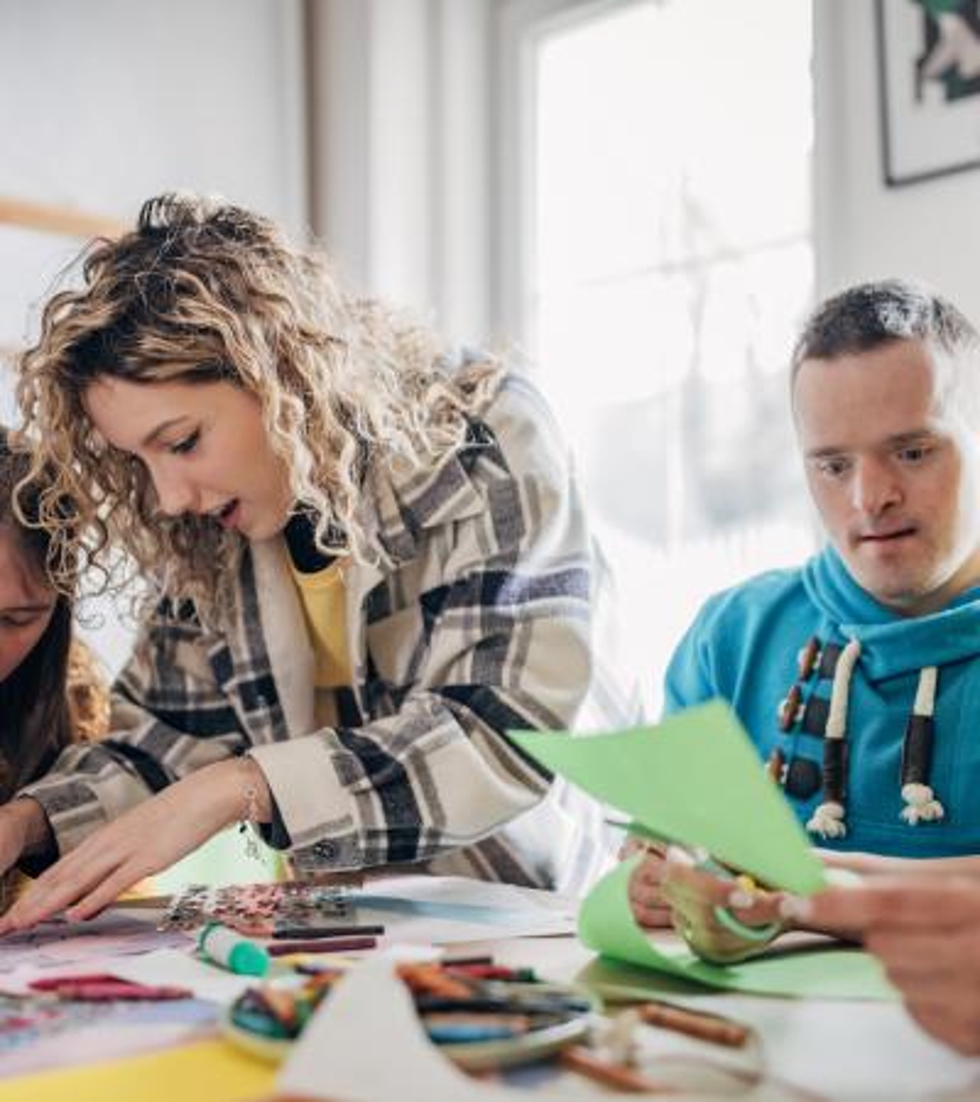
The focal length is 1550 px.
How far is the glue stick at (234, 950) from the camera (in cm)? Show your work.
Endpoints: (198, 936), (269, 970)
Actual size ≈ 4.6 cm
Size in pixels = √((269 - 198)² + (970 - 936)²) = 79 px
Distance from the camera = focal length · actual size / size in pixels = 1550 · 4.6 / 79 = 90.3 cm
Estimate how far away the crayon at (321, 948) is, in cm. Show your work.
Endpoints: (266, 949), (377, 943)
Actual size ≈ 7.0 cm
Size in pixels = √((377 - 266)² + (949 - 943)²) = 111 px
Distance from the camera = focal length · actual size / size in pixels = 1550 · 7.0 / 111 = 97.7 cm
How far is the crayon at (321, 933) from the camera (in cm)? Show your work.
Endpoints: (271, 934), (384, 930)
Actual size ≈ 7.5 cm
Size in pixels = √((384 - 271)² + (934 - 930)²) = 113 px
Distance from the camera = focal length · actual size / size in pixels = 1550 · 7.5 / 113 = 102.9 cm
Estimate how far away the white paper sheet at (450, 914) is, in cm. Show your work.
Endpoints: (354, 909), (576, 909)
Actual size ≈ 16.3 cm
Size in pixels = 576 - 354 = 222 px
Distance from the camera = focal length · actual size / size in pixels = 1550 · 16.3 / 222 = 113.8 cm
